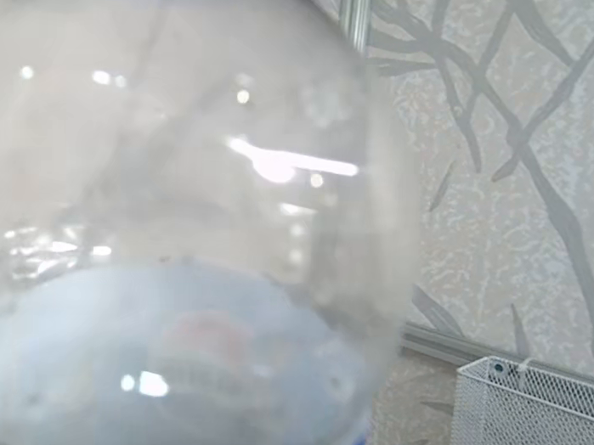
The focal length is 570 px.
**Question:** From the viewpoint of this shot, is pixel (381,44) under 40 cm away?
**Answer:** no

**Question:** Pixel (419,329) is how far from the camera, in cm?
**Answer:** 90.3 cm

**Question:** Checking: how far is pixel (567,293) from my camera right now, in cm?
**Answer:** 80.3 cm

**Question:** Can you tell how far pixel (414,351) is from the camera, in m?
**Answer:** 0.902 m

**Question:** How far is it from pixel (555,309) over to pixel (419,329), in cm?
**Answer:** 17.1 cm

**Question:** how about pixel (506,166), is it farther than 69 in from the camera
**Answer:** no

